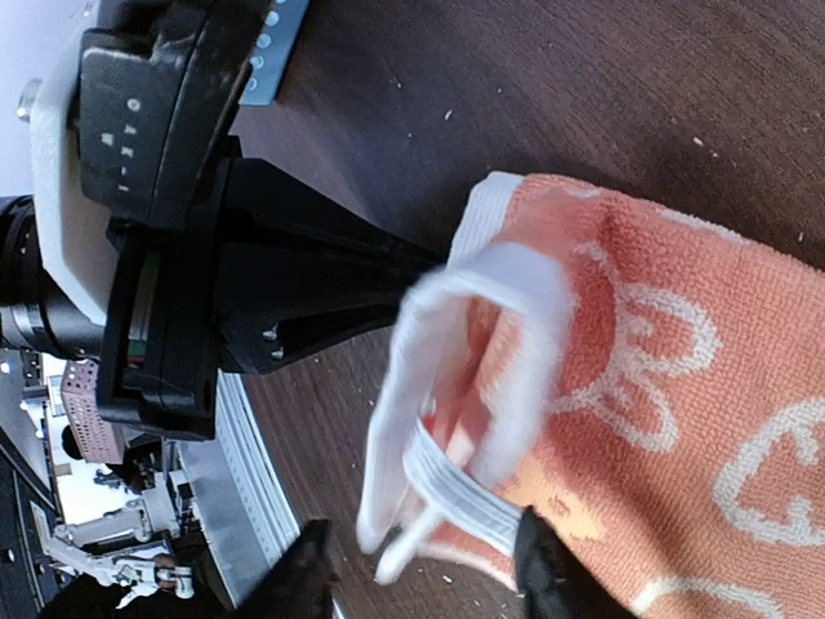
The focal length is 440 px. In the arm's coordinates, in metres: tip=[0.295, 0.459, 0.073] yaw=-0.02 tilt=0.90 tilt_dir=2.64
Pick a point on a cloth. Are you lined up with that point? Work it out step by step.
Cloth: pixel (609, 361)
Spot straight below the gripper: (466, 520)
Offset right in the image ≈ 0.026 m
Offset up in the image ≈ 0.042 m
Image right, in the arm's axes = (cos(yaw), sin(yaw)) = (cos(-0.02), sin(-0.02)) = (1.000, -0.020)
Image up, in the arm's axes = (-sin(yaw), cos(yaw)) = (0.020, 1.000)
Move = offset right × image right + offset up × image up = 0.026 × (1.000, -0.020) + 0.042 × (0.020, 1.000) = (0.027, 0.041) m
Goal = tip + move = (0.295, 0.459) + (0.027, 0.041) = (0.322, 0.500) m
Length of the move = √(0.027² + 0.041²) = 0.049 m
Lined up (within 0.02 m)? 0.049 ≥ 0.02, so no
